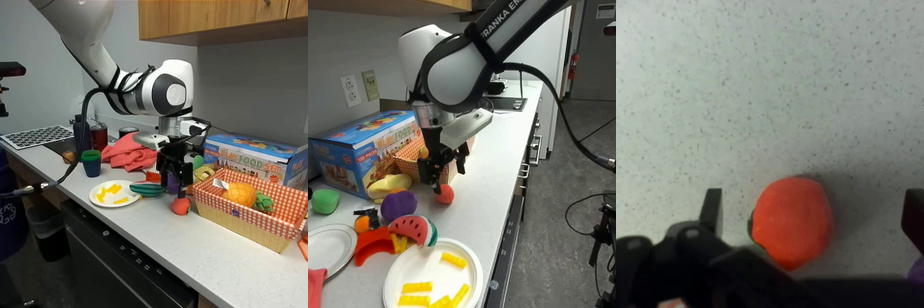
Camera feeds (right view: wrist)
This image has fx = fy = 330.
Q1. Compute the norm of the vector from the cherry @ 791,221 to the tabletop @ 633,121.
A1. 13.1 cm

Q2. Compute the norm of the vector from the surface at 845,157 to the surface at 852,210.
A2. 4.1 cm

Q3. Compute the norm of the vector from the surface at 629,6 to the surface at 827,218.
A3. 18.6 cm

Q4. Compute the norm of the vector from the surface at 760,81 to the surface at 683,181.
A4. 9.2 cm

